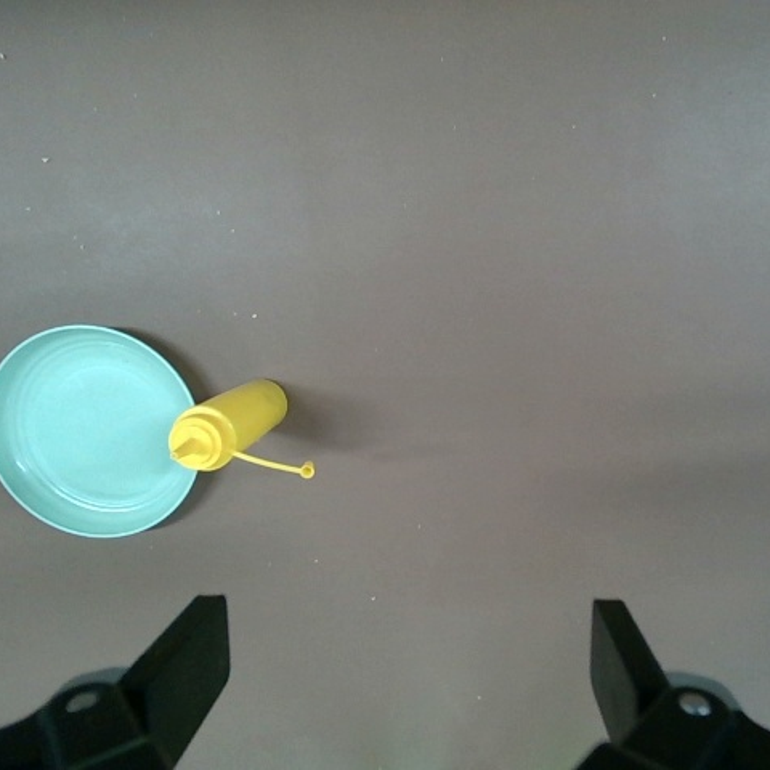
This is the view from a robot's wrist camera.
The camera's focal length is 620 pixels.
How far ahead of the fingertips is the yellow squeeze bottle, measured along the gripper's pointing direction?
0.266 m
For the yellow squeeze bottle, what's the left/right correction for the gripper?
left by 0.154 m
